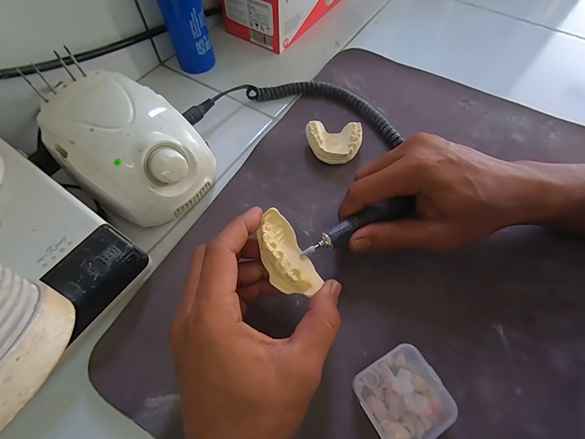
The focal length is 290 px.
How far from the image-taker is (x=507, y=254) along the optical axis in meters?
0.271

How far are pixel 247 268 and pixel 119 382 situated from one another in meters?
0.126

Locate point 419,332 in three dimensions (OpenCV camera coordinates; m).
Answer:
(0.104, 0.094, 0.242)

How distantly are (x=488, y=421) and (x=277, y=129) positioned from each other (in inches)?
13.10

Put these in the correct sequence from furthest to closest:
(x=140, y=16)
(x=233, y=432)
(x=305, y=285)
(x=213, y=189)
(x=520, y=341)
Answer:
1. (x=140, y=16)
2. (x=213, y=189)
3. (x=520, y=341)
4. (x=305, y=285)
5. (x=233, y=432)

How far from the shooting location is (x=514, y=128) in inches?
13.82

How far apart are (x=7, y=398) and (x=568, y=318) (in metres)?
0.360

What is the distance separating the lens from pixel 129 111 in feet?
0.828

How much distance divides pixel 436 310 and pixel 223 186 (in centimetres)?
23.5

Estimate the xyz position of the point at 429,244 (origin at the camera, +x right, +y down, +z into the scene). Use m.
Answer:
(0.105, 0.019, 0.225)

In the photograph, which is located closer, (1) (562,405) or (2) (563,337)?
(1) (562,405)

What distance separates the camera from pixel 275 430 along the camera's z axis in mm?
158

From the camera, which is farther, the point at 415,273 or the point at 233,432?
the point at 415,273

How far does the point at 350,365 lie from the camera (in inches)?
9.09

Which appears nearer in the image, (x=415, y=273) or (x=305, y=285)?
(x=305, y=285)

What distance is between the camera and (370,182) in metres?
0.230

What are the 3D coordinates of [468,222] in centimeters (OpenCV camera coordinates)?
(12.9, 0.2, 21.6)

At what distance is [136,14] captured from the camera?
1.154ft

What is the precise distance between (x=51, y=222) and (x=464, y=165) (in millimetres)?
307

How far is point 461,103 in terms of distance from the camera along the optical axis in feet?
1.222

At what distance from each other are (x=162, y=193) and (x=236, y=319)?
146 millimetres

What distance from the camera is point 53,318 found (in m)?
0.101

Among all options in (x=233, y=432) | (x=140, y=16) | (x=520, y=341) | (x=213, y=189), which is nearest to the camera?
(x=233, y=432)
